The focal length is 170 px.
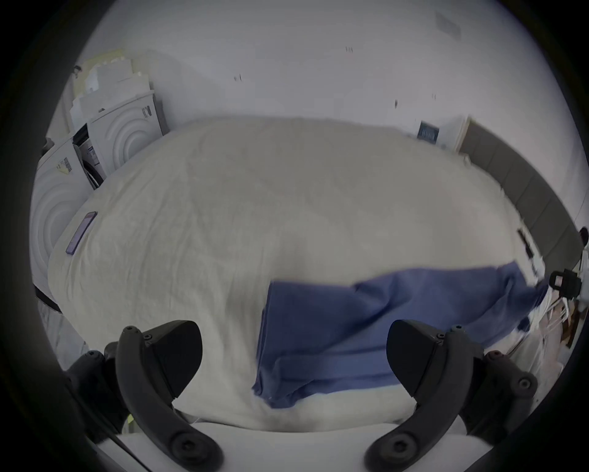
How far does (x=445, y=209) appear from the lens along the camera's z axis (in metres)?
0.350

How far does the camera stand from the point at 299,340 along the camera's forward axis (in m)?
0.177

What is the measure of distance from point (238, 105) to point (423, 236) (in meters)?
1.179

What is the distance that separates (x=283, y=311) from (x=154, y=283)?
20.4cm

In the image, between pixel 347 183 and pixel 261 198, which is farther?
pixel 347 183

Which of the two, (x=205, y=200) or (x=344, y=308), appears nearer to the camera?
(x=344, y=308)

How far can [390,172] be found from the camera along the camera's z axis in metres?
0.431

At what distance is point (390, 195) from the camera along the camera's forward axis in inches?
14.16

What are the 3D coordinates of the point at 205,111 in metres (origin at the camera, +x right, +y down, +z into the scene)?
(-0.605, -0.842, 0.871)

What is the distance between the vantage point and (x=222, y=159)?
43.7 centimetres

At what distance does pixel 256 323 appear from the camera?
19.0cm

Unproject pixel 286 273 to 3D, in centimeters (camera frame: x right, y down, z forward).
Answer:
(-1.2, 5.1, 23.4)

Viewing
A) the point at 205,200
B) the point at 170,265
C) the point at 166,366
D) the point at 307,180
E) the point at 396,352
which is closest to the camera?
the point at 166,366

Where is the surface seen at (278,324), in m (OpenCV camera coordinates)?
(-0.020, 0.103, 0.186)

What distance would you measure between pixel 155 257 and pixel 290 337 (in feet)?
0.825

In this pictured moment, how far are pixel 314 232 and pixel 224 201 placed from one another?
7.39 inches

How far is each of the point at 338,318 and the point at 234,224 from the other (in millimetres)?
218

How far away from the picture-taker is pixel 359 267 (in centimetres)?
24.4

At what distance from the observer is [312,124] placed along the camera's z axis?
0.702 metres

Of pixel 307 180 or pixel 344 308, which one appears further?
pixel 307 180

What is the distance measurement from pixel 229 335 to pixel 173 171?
0.478 metres

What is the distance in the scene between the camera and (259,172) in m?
0.390

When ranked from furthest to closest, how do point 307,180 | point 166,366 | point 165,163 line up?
point 165,163
point 307,180
point 166,366
